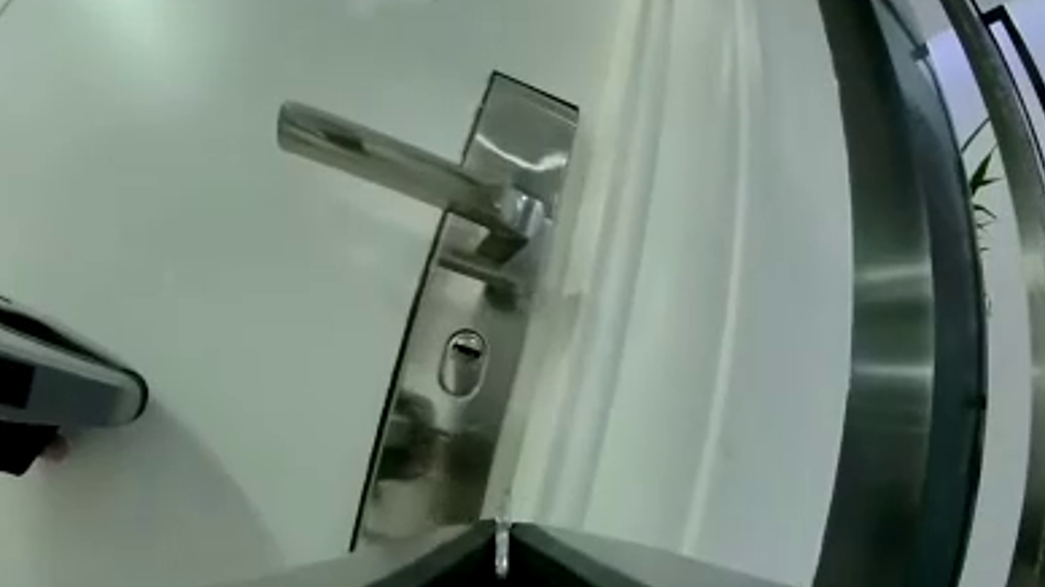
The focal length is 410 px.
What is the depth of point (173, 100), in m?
0.19
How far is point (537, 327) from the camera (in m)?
0.24
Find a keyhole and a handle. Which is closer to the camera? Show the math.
Keyhole: at (467, 364), depth ≈ 22.9 cm
Handle: at (397, 160), depth ≈ 17.1 cm
Comparison: 17.1 < 22.9
Closer to the camera: handle
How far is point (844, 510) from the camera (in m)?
0.27
